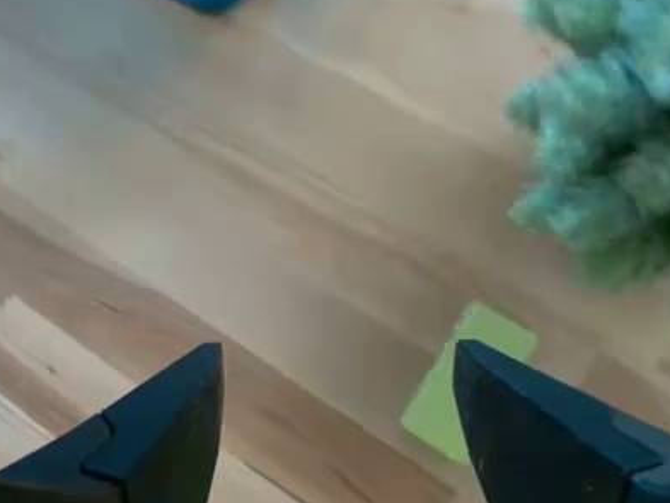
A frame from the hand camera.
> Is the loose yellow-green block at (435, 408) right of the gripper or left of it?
Confirmed: right.
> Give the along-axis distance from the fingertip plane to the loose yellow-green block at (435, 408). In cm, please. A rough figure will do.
Close to 10 centimeters.
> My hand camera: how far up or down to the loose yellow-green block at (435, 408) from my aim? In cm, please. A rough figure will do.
Around 8 centimeters down, I think.
